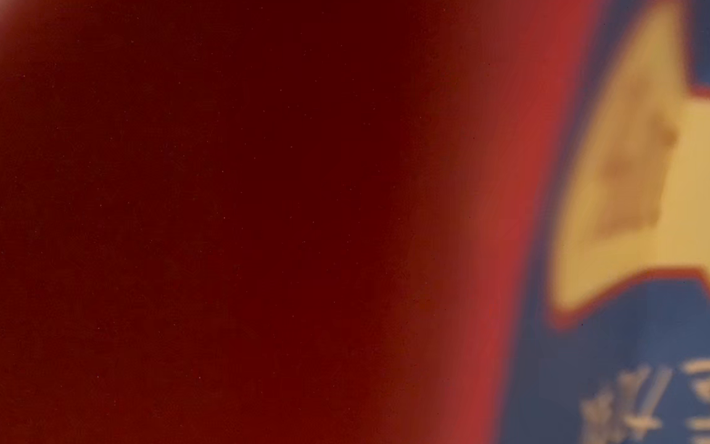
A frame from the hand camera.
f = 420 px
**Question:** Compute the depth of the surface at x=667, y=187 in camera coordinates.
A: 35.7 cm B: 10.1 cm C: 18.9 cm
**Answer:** B

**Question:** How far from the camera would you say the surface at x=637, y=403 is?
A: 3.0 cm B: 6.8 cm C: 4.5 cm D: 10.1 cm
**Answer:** D

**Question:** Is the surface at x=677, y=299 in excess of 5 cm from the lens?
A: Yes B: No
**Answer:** A

